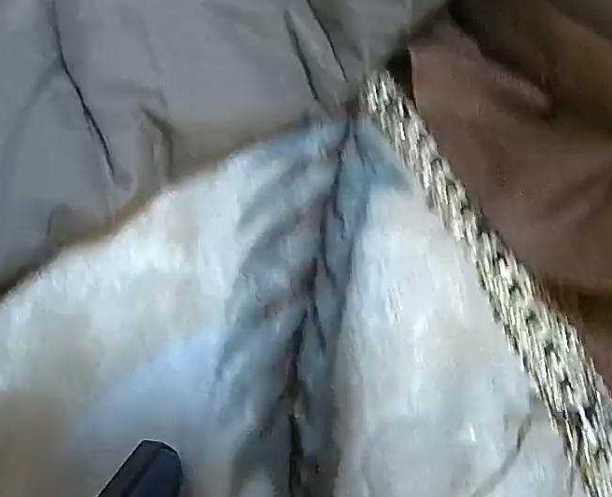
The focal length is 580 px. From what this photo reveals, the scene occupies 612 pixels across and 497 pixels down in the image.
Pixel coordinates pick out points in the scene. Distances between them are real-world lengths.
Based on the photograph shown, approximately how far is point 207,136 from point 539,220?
75mm

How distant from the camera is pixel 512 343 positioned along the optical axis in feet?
0.329

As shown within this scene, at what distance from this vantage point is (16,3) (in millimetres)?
134

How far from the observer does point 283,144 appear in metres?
0.135

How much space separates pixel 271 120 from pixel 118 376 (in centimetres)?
6.7

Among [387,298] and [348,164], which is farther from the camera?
[348,164]

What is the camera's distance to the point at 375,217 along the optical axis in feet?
0.393

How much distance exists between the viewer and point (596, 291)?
99mm

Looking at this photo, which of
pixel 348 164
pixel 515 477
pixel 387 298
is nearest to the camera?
pixel 515 477

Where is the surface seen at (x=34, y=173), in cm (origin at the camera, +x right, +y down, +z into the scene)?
(-5.9, -1.6, 11.3)

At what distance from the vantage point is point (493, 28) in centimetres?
14.6

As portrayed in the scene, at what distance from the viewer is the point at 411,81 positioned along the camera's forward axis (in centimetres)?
13.3

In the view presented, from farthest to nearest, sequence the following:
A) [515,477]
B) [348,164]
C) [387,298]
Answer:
[348,164], [387,298], [515,477]

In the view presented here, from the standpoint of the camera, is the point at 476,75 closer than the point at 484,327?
No

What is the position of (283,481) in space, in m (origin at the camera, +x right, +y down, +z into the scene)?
(-0.005, 0.039, 0.093)

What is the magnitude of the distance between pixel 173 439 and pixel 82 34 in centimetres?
9.5

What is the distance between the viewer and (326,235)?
120 millimetres

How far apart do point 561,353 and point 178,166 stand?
0.299 feet

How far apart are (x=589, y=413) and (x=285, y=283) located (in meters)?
0.063

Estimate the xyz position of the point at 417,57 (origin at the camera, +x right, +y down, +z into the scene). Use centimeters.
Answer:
(2.6, -4.8, 13.5)

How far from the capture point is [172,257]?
119 millimetres

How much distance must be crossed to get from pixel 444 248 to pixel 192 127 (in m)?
0.060

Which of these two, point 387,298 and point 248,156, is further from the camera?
point 248,156
